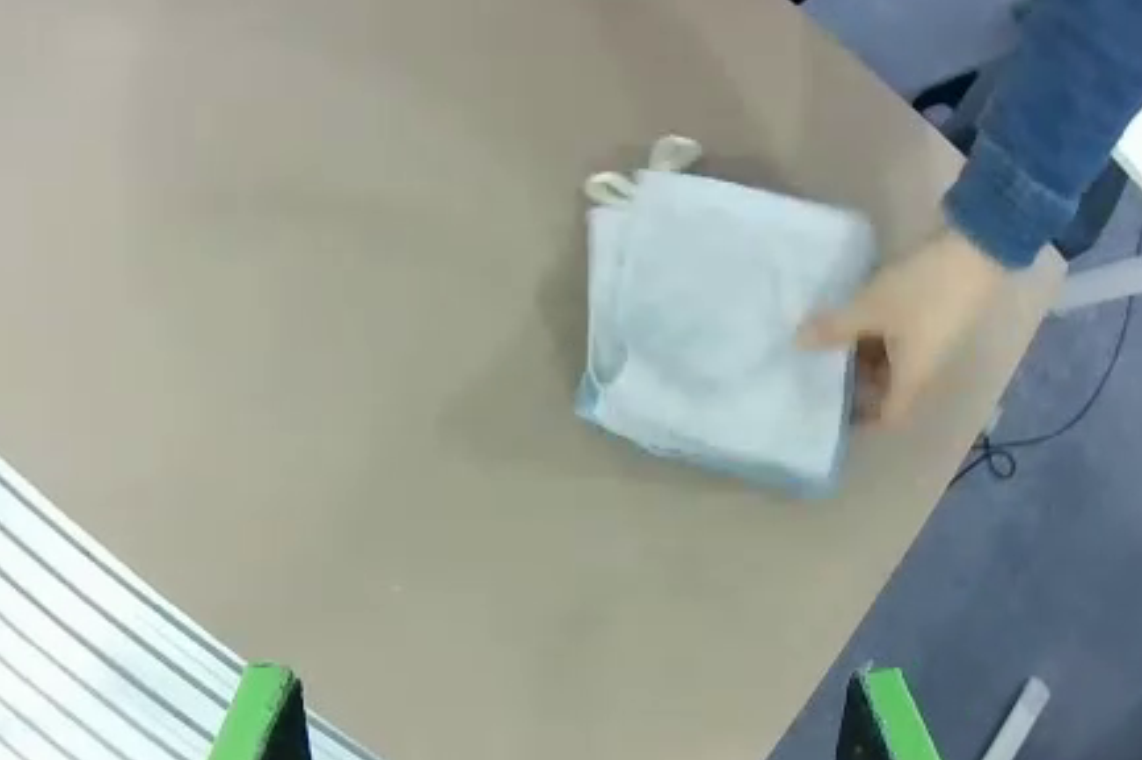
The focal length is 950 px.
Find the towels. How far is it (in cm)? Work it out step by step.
Pixel: (718, 325)
Endpoints: (688, 460), (751, 188)
Span in pixels = √((751 - 688)² + (460 - 188)²) = 279 px
Actual span ≈ 17.8 cm
Depth = focal length × actual span / span in pixels = 950 × 17.8 / 279 = 60.6 cm
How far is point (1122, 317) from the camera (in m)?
1.79
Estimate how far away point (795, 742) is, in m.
1.60
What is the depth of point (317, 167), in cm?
58.8
